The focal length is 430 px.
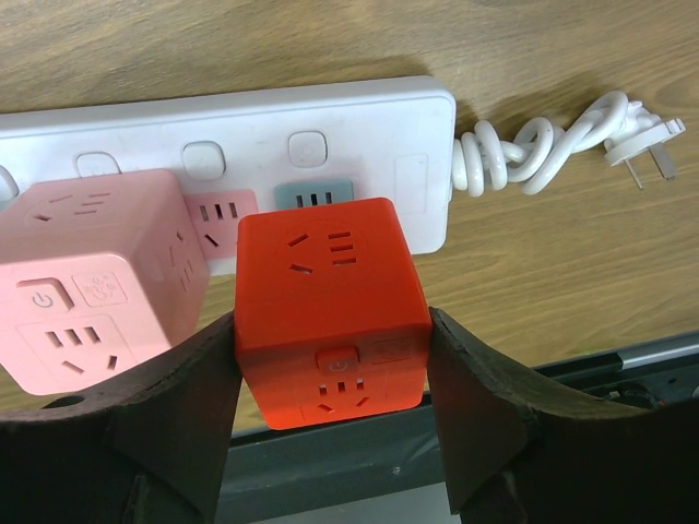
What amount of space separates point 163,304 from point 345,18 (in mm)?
133

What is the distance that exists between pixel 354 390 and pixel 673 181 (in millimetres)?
224

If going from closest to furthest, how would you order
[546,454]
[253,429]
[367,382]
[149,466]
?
[546,454]
[149,466]
[367,382]
[253,429]

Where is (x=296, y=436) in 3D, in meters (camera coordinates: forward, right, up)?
(0.341, -0.044, -0.136)

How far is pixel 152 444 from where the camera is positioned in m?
0.081

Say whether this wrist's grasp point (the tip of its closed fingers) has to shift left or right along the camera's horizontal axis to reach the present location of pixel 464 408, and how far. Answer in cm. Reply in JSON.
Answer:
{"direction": "right", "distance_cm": 3.0}

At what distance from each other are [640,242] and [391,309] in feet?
0.712

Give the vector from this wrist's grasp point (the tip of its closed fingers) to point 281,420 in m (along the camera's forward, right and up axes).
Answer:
(0.001, -0.019, -0.035)

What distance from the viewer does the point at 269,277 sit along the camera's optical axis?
138 millimetres

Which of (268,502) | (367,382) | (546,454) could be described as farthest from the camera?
(268,502)

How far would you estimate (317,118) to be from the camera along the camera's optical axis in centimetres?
17.1

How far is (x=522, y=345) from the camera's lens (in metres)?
0.309

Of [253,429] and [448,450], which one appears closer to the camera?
[448,450]

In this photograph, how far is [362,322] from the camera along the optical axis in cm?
12.7

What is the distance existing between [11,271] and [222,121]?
0.087 metres

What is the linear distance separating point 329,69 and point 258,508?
0.389 metres

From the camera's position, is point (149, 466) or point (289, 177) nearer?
point (149, 466)

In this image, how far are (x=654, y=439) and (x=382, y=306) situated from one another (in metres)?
0.093

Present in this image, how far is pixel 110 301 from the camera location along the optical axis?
13.8cm

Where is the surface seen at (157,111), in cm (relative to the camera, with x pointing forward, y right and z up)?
(17.0, -7.7, 6.1)

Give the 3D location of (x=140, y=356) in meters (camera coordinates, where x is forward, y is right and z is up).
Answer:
(0.153, -0.075, -0.033)

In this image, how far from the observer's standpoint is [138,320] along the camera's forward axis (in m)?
0.143

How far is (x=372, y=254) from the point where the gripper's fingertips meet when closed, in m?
0.026

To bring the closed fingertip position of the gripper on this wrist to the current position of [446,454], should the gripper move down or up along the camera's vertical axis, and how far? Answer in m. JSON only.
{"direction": "down", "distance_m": 0.033}

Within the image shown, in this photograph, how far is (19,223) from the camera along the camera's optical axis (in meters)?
0.146

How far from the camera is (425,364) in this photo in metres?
0.138

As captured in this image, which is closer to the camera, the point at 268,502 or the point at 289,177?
the point at 289,177
